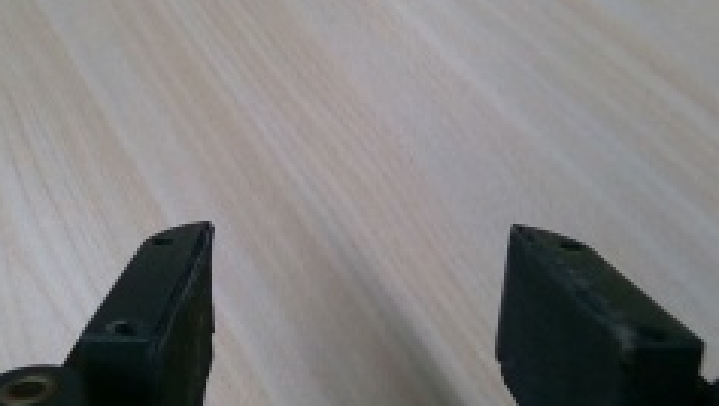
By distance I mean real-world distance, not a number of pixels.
(1) Let me check the distance from the spot at pixel (332, 104) to the spot at pixel (34, 149).
Solution: 8.2 cm.
(2) Please tell me the depth of the spot at pixel (523, 113) as seen from the camera.
Solution: 16.3 cm.
(3) Find the distance between the spot at pixel (16, 256) and the camera.
Solution: 16.1 cm.
(4) Please report the distance between the lens and the spot at pixel (34, 149).
Solution: 17.3 cm.
